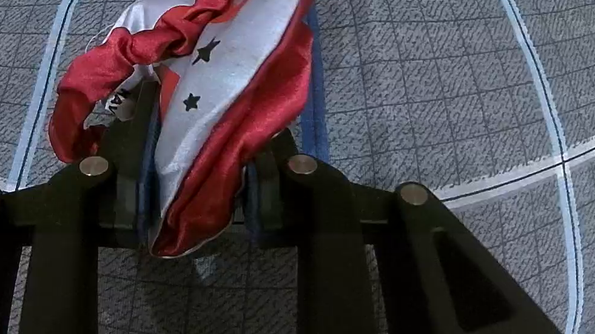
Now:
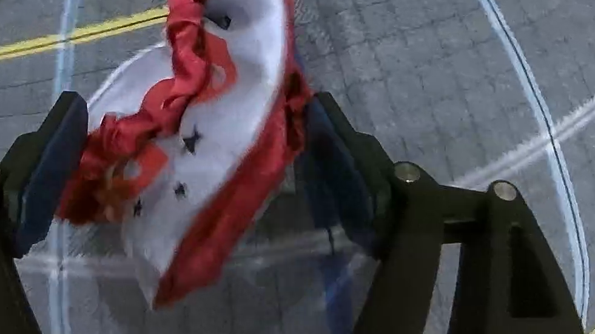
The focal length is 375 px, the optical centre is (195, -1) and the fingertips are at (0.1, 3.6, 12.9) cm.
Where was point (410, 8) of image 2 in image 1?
[437, 1]
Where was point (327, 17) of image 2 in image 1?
out of view
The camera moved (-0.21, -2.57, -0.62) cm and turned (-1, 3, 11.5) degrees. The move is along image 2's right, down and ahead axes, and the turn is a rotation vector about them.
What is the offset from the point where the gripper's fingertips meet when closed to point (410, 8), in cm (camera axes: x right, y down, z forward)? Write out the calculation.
Match in image 1: (437, 1)
Lens distortion: too large to triangulate
Depth by eye ≈ 15.0 cm
Right of the camera ≈ 9.8 cm
Down from the camera ≈ 0.4 cm
Offset = (right, down, depth) - fingertips = (9.8, 0.4, 15.0) - (0.1, 3.6, 12.9) = (9.7, -3.2, 2.1) cm
Between the fingers? no
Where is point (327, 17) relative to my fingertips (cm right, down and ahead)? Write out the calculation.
Match in image 1: out of view, so can't triangulate
Depth by eye ≈ 15.8 cm
Right of the camera ≈ 5.8 cm
Down from the camera ≈ 0.8 cm
Offset = (right, down, depth) - fingertips = (5.8, 0.8, 15.8) - (0.1, 3.6, 12.9) = (5.7, -2.8, 2.9) cm
Between the fingers? no
